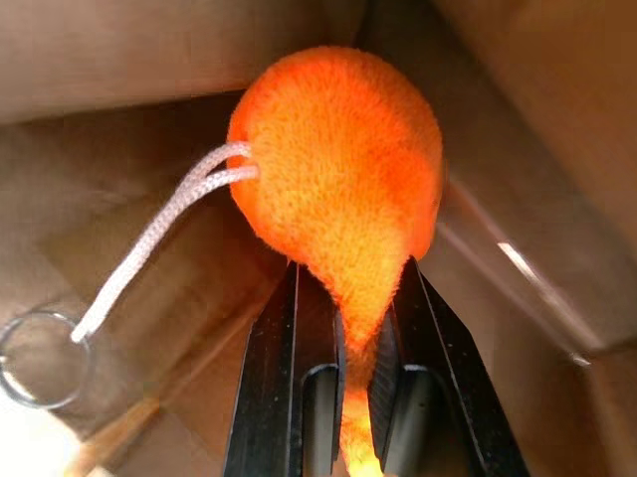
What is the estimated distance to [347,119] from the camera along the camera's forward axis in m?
0.072

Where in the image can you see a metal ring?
[40,358]

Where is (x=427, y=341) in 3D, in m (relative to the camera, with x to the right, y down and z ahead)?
(0.019, 0.017, 0.064)

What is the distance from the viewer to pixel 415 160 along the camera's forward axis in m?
0.077

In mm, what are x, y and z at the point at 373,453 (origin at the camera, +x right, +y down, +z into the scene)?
(12, 43, 77)

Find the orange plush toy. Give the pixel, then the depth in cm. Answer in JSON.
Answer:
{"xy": [337, 188], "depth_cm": 6.9}

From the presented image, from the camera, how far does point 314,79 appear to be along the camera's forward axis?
75 millimetres

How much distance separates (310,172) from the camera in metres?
0.070

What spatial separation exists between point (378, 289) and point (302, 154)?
0.027 metres

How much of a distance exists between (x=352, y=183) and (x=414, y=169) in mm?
16

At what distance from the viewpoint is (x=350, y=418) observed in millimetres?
80

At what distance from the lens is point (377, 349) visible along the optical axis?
0.070m

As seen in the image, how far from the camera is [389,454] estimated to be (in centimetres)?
7.0

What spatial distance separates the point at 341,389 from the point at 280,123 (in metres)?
0.048

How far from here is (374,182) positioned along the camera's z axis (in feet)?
0.227

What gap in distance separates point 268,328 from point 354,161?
0.033 m
